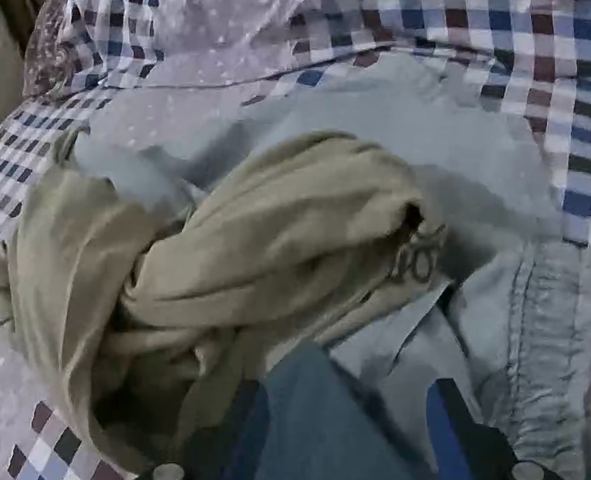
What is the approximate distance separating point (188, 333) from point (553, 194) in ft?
0.757

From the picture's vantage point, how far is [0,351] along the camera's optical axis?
0.976 ft

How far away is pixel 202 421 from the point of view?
0.631 feet

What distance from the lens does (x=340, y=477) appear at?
146mm

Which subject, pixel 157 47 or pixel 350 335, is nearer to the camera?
pixel 350 335

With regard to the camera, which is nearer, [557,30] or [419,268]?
[419,268]

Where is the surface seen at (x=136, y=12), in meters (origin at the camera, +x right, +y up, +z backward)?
(-0.236, 0.328, -0.538)

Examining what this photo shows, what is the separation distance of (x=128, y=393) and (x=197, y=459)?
5.47 inches

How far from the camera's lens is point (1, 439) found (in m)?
0.238

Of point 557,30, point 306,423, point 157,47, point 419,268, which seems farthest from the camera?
point 157,47

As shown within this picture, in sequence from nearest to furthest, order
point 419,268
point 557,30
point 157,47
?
point 419,268
point 557,30
point 157,47

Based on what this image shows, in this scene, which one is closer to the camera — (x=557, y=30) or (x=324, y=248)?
(x=324, y=248)

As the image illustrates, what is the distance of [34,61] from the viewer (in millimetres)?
620

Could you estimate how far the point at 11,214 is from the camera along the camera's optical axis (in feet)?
1.359

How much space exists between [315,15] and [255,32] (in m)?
0.072

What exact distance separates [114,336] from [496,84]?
336mm

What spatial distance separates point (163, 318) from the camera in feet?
0.604

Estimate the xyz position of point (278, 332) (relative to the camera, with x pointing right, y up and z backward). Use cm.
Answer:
(-0.8, -4.2, -19.7)

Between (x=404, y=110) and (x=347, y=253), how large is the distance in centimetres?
16.2

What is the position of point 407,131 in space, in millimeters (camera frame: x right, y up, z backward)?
(76, 76, -290)

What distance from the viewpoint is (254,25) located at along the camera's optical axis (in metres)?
0.469

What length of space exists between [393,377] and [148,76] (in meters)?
0.484

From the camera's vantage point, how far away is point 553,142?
273mm
